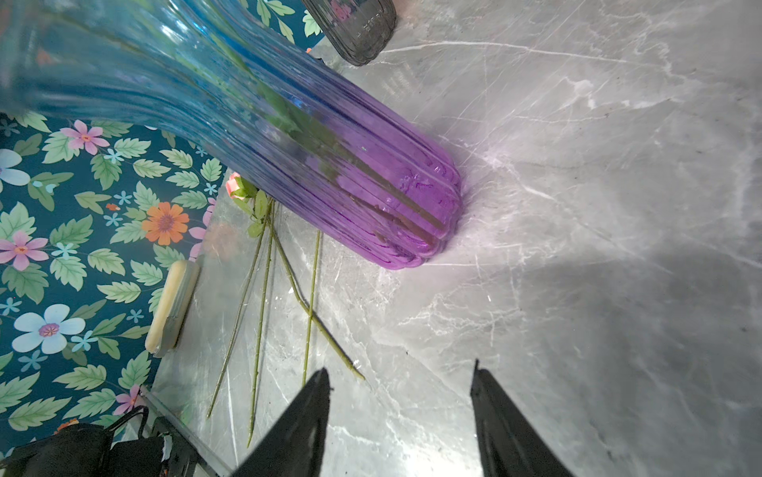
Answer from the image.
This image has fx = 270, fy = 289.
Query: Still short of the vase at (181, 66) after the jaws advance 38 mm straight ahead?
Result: Yes
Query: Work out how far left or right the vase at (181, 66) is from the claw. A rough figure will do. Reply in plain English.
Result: To line the gripper up with the vase at (181, 66), it needs to move 10 cm to the left.
